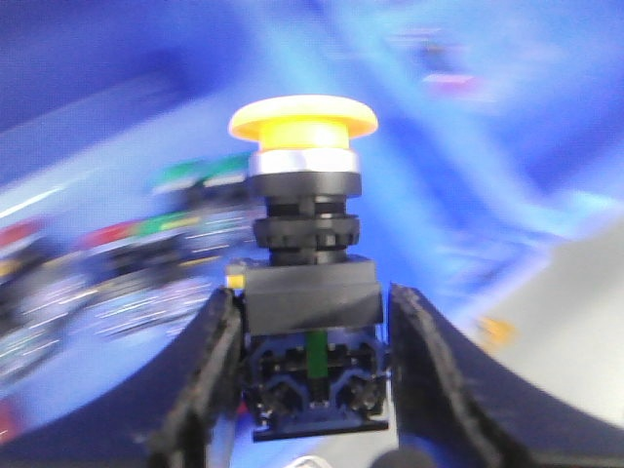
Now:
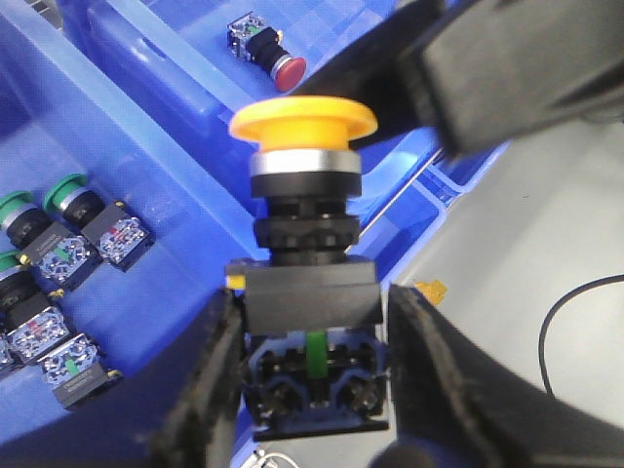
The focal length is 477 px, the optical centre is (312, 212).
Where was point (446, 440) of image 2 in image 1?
on the gripper
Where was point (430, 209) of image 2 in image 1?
[520, 246]
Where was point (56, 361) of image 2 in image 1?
hidden
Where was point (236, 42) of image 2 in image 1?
hidden
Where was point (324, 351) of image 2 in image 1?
moved
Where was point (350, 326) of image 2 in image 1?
moved
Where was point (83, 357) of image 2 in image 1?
hidden
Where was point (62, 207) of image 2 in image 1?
[210, 185]
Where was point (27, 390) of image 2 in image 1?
[152, 351]
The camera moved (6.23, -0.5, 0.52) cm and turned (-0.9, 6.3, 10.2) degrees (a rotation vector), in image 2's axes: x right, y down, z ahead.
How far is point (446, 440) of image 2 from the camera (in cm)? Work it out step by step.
Match in image 1: it moves with the camera, so can't triangulate
Depth ≈ 8.1 cm
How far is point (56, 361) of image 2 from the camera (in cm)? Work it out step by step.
Match in image 1: hidden, so can't triangulate
Depth ≈ 32.1 cm
